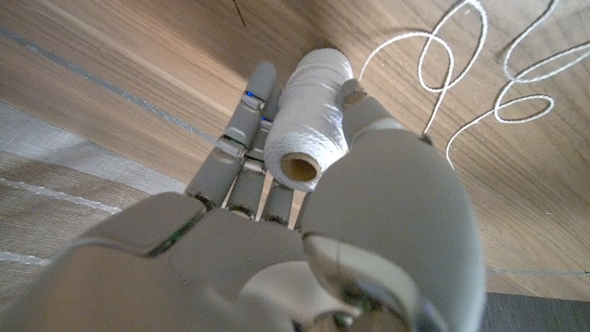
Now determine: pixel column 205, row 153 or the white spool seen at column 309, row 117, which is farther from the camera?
Pixel column 205, row 153

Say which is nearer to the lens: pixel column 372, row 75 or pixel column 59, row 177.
Pixel column 372, row 75

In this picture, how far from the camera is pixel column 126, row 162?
~0.454m

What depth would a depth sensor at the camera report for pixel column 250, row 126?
~0.115m

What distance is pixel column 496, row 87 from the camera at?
~0.155m

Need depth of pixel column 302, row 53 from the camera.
~0.170m

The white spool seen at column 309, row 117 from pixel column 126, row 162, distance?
~0.513m

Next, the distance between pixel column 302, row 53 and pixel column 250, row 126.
~0.093m

